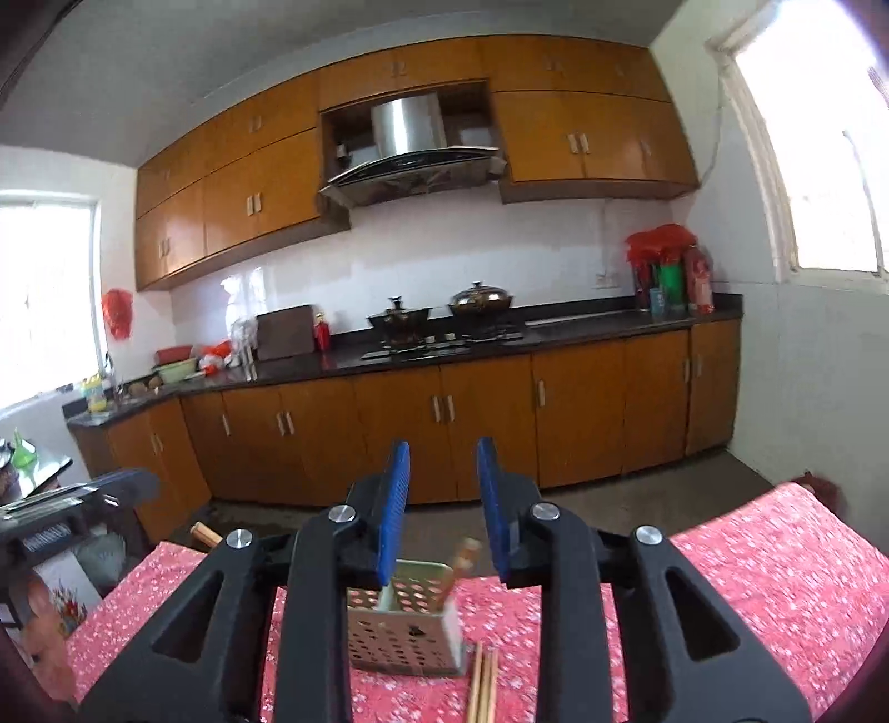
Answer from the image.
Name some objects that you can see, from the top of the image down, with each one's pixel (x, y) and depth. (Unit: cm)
- stainless steel range hood: [416, 158], 135.7 cm
- red plastic bag: [667, 243], 152.8 cm
- red bottle: [698, 274], 134.9 cm
- green bottle: [672, 275], 154.8 cm
- black wok with lid: [479, 300], 153.5 cm
- black wok with lid: [397, 321], 154.8 cm
- red bottle: [321, 328], 192.3 cm
- dark cutting board: [288, 332], 195.9 cm
- gas stove: [447, 344], 151.7 cm
- perforated plastic basket: [396, 629], 22.9 cm

